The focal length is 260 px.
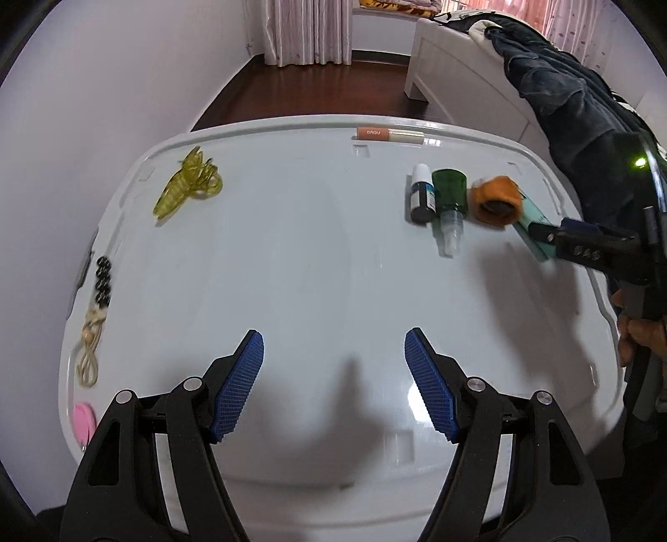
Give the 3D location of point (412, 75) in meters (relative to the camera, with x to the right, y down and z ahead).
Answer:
(0.387, -0.979, 0.963)

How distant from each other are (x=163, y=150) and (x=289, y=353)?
0.332 metres

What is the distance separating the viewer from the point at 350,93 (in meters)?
1.108

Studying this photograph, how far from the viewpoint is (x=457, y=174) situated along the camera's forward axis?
22.3 centimetres

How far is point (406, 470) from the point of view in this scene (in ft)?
0.423

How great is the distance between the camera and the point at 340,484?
125mm

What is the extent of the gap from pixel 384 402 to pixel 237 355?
0.110 metres

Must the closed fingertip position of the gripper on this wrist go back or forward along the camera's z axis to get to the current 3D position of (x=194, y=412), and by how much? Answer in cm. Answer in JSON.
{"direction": "back", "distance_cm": 7.1}

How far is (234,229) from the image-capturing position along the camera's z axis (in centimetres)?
21.6

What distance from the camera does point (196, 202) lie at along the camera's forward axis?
231 mm

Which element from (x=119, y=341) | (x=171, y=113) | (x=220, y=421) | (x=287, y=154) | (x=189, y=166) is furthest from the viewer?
(x=171, y=113)

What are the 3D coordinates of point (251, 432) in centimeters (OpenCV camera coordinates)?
(-5.6, 10.8, 14.0)

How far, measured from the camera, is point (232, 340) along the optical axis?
17.1 centimetres

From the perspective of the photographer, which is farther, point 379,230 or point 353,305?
point 379,230

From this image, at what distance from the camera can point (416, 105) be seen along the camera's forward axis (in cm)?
106.9

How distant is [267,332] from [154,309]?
106 millimetres

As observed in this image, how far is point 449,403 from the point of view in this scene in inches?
2.66

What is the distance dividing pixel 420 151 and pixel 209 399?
31.2 cm

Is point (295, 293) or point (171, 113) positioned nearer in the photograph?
point (295, 293)

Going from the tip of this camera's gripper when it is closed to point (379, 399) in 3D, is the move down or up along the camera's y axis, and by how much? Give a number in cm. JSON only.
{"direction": "down", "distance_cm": 5.1}

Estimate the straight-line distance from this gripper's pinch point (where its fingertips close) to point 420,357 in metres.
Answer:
0.049

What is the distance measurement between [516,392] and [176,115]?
108.4cm

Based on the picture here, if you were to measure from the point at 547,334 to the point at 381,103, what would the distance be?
1.261 metres

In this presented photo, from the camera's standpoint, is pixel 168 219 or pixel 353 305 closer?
pixel 353 305

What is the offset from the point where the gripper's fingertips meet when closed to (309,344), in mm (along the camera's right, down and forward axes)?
(-17, 16, 41)

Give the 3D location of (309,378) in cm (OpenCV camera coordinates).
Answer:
(-1.7, 7.2, 16.0)

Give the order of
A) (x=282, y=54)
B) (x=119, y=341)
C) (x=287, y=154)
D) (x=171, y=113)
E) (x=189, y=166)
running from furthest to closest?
(x=282, y=54) > (x=171, y=113) > (x=287, y=154) > (x=189, y=166) > (x=119, y=341)
